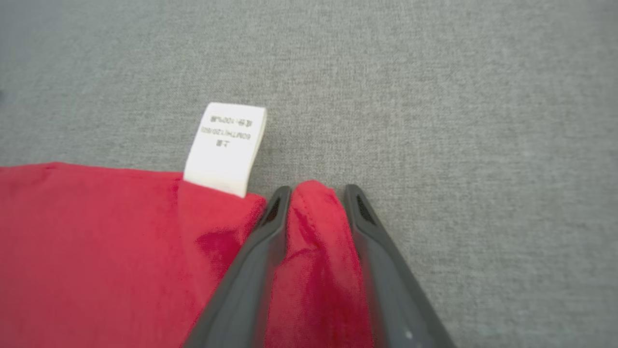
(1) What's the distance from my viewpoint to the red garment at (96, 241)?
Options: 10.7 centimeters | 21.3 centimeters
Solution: 10.7 centimeters
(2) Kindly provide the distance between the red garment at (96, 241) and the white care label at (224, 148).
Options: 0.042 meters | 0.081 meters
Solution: 0.081 meters
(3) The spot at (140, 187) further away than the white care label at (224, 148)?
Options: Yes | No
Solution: Yes
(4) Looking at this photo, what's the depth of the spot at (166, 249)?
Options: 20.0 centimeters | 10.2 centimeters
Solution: 10.2 centimeters
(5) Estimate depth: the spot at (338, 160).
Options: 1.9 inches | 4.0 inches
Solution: 4.0 inches
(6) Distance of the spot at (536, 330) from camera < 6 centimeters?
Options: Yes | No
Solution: No
